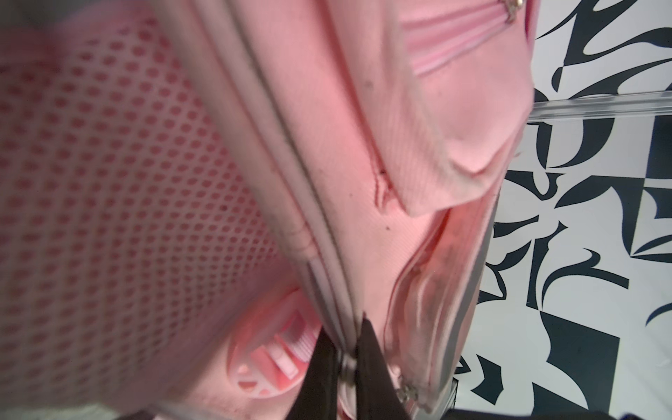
Is point x=610, y=282 or is point x=341, y=362 the farther one from the camera?

Point x=610, y=282

Does point x=568, y=328 or point x=485, y=393 sit farther from the camera?

Point x=485, y=393

Please compare point x=553, y=47 and point x=532, y=273 and say which is nearer to the camera.

Point x=553, y=47

